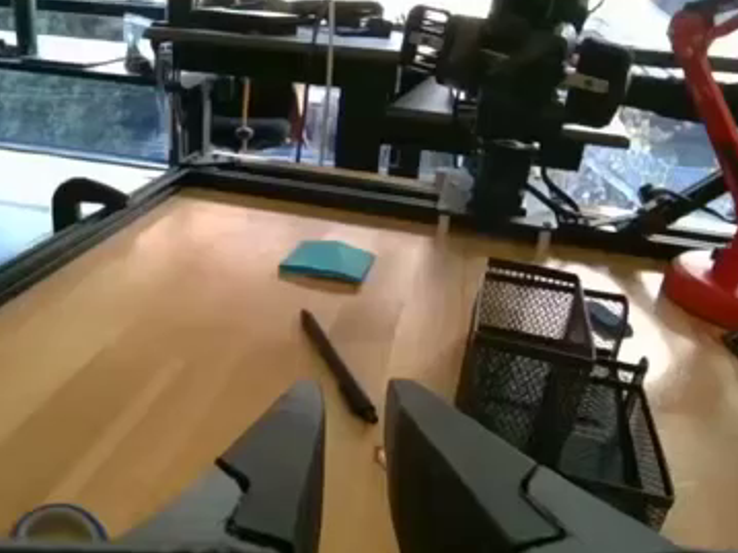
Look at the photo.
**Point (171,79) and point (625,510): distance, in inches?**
41.6 in

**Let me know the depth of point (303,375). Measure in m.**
0.440 m

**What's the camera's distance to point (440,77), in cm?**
59.8 cm

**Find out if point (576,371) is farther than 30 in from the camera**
no

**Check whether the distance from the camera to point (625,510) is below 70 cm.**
yes

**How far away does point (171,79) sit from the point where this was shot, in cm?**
115.2 cm

